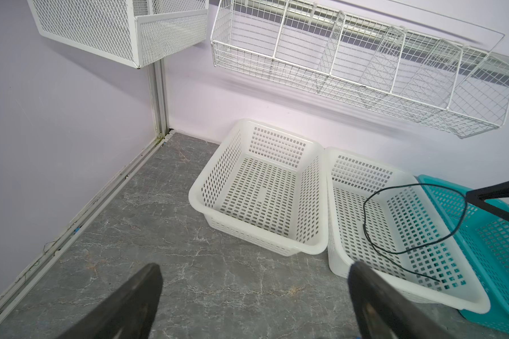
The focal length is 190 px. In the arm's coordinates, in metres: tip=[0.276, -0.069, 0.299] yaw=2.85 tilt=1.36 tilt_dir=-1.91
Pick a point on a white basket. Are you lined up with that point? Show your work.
White basket: pixel (258, 192)
Where the gripper would land if lowered vertically: below the picture
Offset right in the picture ~ 0.084 m
Offset up in the picture ~ 0.321 m
Picture right, in the arm's axes = (cos(yaw), sin(yaw)) = (cos(2.85), sin(2.85)) = (-0.958, 0.287)
Picture up, in the arm's axes = (-sin(yaw), cos(yaw)) = (-0.287, -0.958)
Move = offset right * picture right + offset up * picture up = 0.084 * (-0.958, 0.287) + 0.321 * (-0.287, -0.958) = (-0.173, -0.283) m
Target = tip + move = (0.276, -0.069) + (-0.173, -0.283) = (0.103, -0.352) m
Length of the move = sqrt((-0.173)**2 + (-0.283)**2) = 0.332 m
Lined up (within 0.02 m)? 0.332 >= 0.02, so no
